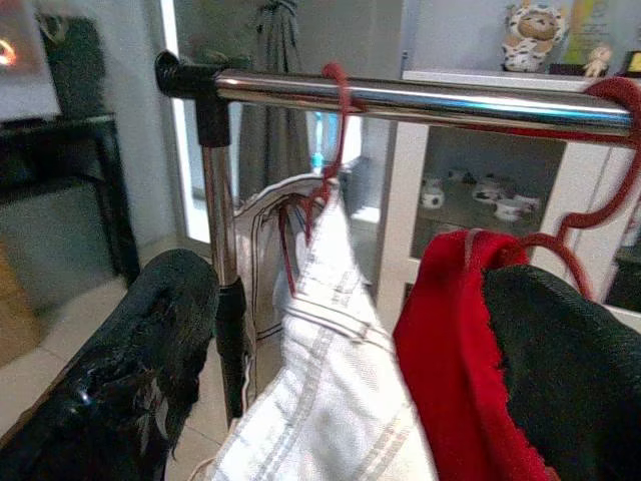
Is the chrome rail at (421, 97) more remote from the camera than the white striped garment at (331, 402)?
Yes.
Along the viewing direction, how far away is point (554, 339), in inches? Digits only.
3.0
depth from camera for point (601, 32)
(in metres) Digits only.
0.853
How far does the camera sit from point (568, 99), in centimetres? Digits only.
19.1
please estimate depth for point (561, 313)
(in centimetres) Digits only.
7.4
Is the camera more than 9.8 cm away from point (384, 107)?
Yes.
